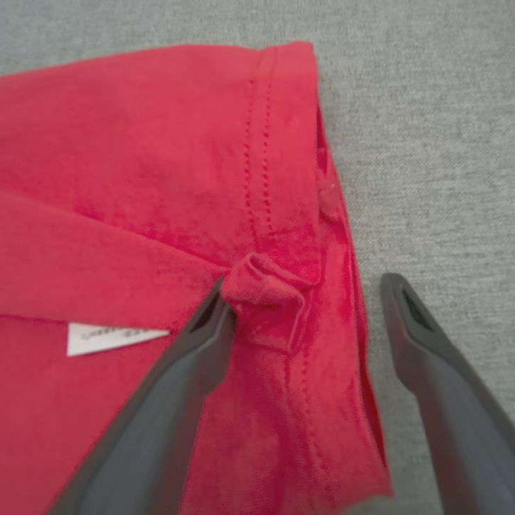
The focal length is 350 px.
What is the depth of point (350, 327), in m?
0.089
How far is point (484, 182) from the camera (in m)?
0.109
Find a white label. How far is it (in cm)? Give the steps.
Pixel: (91, 338)
Opposite edges: (68, 339), (151, 339)
Span in the image = 151 − 68 = 83 px
True span ≈ 2.4 cm
Depth = focal length × true span ÷ span in the image = 350 × 2.4 ÷ 83 = 10.1 cm
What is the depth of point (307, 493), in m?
0.083
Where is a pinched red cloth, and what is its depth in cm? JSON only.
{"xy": [62, 192], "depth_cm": 10.6}
